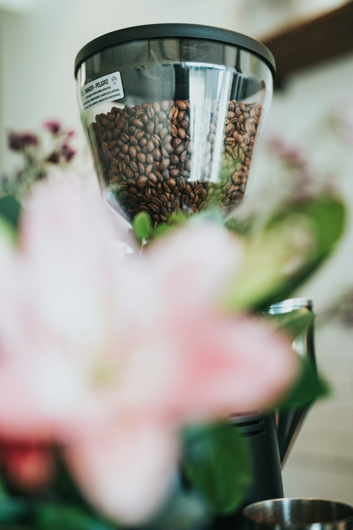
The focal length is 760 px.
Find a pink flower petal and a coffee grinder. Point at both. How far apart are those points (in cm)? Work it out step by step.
Pink flower petal: pixel (125, 468), depth: about 30.0 cm
Coffee grinder: pixel (186, 153), depth: about 60.5 cm
Offset across the image: about 17.1 cm
Depth offset = 60.5 - 30.0 = 30.5 cm
Distance = sqrt(offset across the image^2 + depth offset^2) = sqrt(17.1^2 + 30.5^2) = 35.0 cm
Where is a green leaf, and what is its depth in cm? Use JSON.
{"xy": [286, 253], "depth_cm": 32.3}
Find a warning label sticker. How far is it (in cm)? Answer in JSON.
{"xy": [101, 90], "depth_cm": 61.7}
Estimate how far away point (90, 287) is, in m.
0.315
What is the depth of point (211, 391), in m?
0.304
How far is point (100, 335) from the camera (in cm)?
31.2
